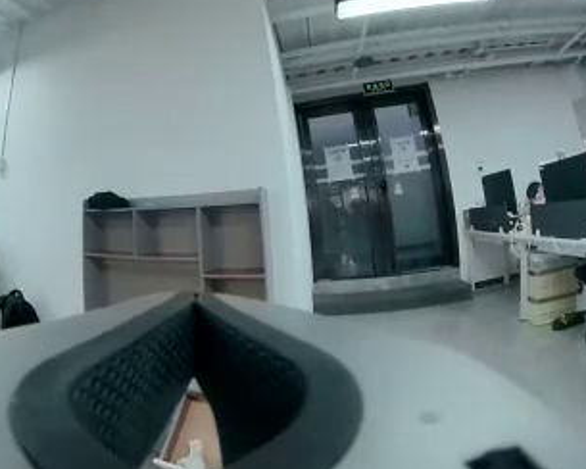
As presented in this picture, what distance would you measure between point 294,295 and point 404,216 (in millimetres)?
3095

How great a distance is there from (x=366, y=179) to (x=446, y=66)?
5.798 ft

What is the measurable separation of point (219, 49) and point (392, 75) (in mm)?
2789

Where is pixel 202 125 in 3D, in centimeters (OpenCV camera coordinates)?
(-40.4, -49.4, 123.0)

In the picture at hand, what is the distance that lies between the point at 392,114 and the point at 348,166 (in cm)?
94.8

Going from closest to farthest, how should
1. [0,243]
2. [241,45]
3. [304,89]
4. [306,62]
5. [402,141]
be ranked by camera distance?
[241,45] → [0,243] → [306,62] → [304,89] → [402,141]

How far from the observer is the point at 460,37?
101.74 inches

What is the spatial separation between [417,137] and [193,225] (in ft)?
11.725

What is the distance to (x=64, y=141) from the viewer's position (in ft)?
4.198

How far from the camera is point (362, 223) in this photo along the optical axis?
13.155ft

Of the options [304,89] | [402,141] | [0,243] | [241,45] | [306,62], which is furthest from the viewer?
[402,141]

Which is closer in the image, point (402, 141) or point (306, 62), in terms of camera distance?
point (306, 62)

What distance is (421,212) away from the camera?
155.73 inches

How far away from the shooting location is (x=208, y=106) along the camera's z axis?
48.11 inches

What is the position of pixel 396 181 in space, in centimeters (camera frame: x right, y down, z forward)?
(138.7, -64.3, 393.7)

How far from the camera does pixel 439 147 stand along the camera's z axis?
3.768 metres

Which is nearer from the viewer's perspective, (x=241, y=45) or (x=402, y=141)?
(x=241, y=45)

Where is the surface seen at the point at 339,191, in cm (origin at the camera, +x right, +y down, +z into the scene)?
(62.2, -55.6, 398.8)

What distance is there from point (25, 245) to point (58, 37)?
148.8 cm

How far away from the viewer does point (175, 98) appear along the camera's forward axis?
1224 mm

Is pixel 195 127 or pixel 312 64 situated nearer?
pixel 195 127

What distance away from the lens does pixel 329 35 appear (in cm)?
251.0

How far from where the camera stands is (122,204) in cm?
120.6
